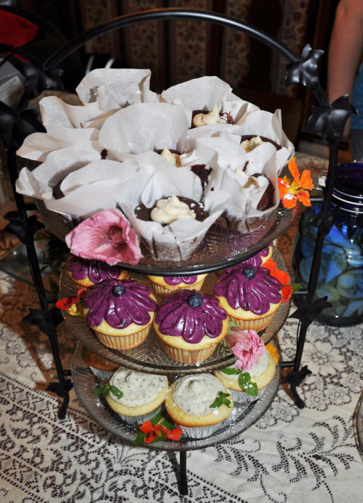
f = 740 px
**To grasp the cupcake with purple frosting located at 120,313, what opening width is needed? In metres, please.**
0.070 metres.

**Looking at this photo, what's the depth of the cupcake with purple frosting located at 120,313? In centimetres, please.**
71.4 centimetres.

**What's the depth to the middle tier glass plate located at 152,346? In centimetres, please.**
74.2 centimetres.

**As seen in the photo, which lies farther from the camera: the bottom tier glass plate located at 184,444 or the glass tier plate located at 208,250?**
The bottom tier glass plate.

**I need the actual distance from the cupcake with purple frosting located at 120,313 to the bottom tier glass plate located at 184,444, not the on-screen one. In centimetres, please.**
15.6 centimetres.

